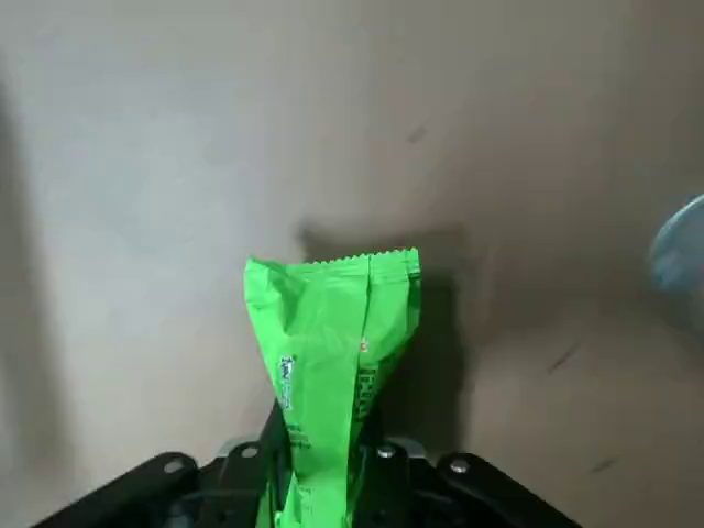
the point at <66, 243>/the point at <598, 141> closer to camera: the point at <598, 141>
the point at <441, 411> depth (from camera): 7 in
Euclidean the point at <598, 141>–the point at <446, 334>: 3 in
